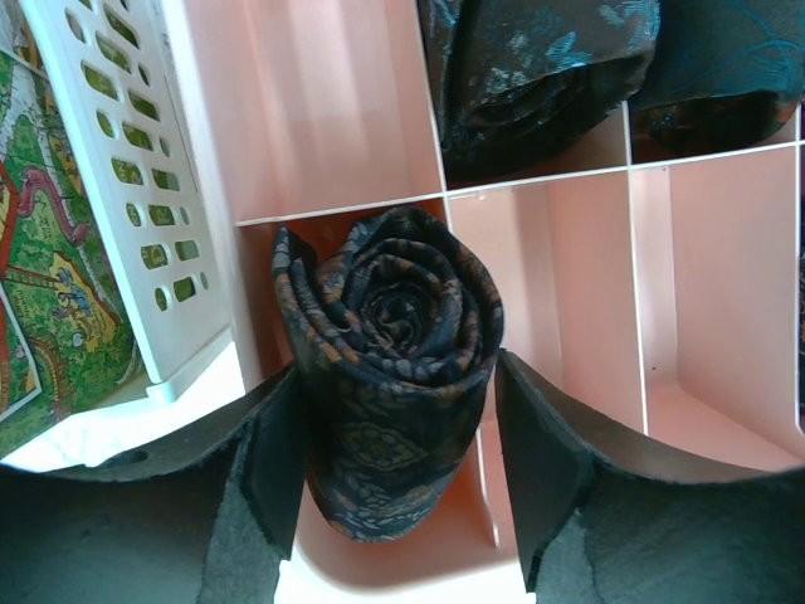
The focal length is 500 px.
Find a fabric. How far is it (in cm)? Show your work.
Location: (395, 321)
Endpoints: (374, 216), (426, 513)
Span in the image = √((426 − 374)² + (513 − 216)²) = 302 px
Actual span ≈ 8.2 cm
Depth = focal length × actual span / span in the image = 500 × 8.2 / 302 = 13.6 cm
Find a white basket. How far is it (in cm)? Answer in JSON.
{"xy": [177, 332], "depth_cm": 14.3}
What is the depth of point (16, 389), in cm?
10.2
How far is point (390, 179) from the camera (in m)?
0.202
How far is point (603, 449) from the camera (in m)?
0.078
